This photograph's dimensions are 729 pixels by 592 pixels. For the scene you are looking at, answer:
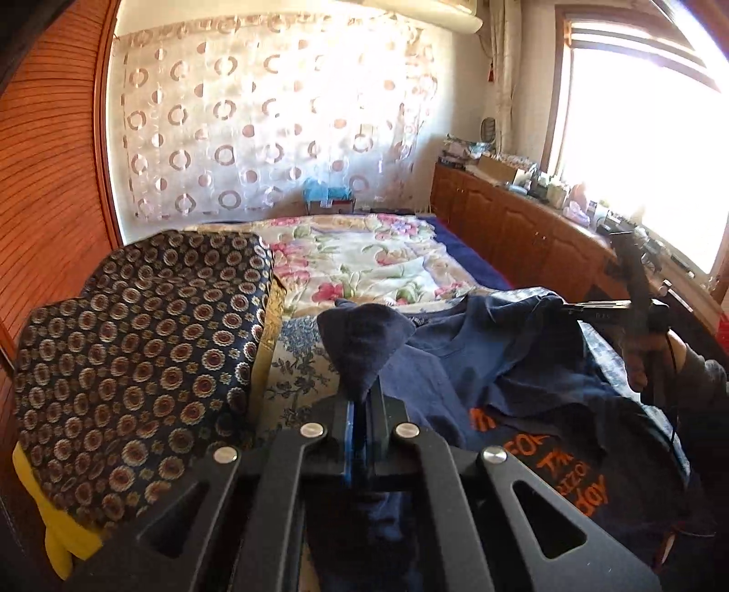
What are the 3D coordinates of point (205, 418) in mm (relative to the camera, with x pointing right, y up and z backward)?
(-93, -69, -137)

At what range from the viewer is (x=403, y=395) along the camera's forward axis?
22.5cm

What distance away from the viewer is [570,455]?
0.605 feet

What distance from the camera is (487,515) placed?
47 mm

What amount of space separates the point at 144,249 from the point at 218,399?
19.5cm

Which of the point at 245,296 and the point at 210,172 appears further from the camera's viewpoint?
the point at 210,172

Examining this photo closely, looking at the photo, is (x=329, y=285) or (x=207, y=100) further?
(x=207, y=100)

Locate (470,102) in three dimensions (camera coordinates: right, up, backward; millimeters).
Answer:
(902, 1670, -1758)

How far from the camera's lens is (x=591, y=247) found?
981 millimetres

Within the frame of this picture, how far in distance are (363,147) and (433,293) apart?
4.643ft

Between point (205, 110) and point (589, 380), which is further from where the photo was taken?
point (205, 110)

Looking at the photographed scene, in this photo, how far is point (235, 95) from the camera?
4.196 feet

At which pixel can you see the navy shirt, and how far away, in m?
[456,364], 0.285 m

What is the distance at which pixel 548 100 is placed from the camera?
1.221m

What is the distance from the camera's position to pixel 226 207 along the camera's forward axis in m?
1.710

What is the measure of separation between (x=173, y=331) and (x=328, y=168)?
1.904 m

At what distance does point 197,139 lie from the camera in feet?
4.448

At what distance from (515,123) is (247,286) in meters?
2.289
